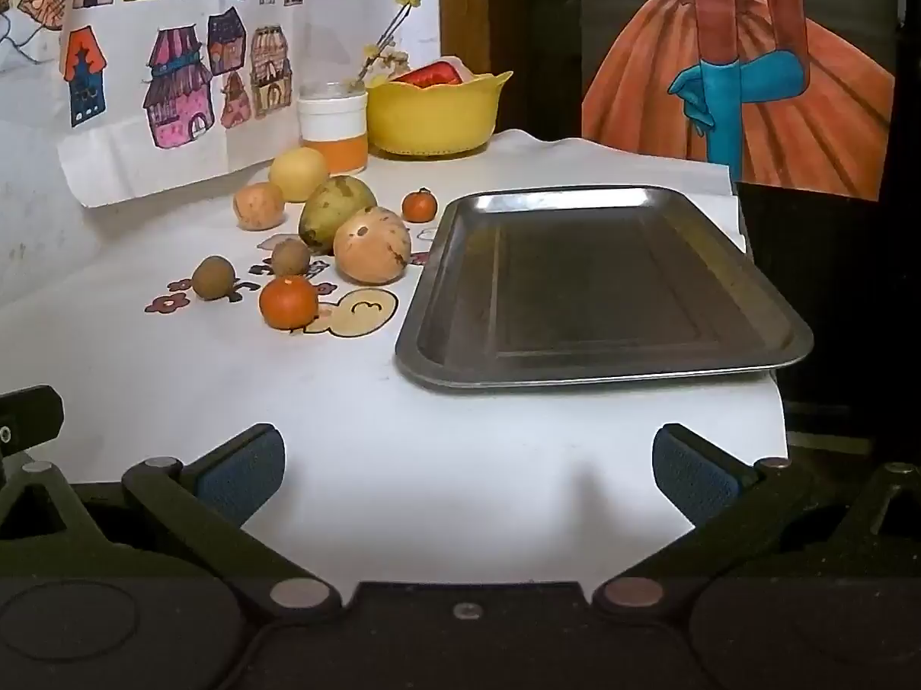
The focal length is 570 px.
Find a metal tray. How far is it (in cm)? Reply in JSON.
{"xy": [582, 284], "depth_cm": 35.6}
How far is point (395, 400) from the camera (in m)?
0.251
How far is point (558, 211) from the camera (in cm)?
49.9
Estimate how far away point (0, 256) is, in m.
0.325
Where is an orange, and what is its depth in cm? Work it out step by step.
Pixel: (286, 301)
Edges: (288, 276), (288, 330)
Size in pixels = 330 - 276 = 54 px
Physical size ≈ 3.0 cm
Depth = focal length * physical size / size in pixels = 570 * 3.0 / 54 = 31.7 cm
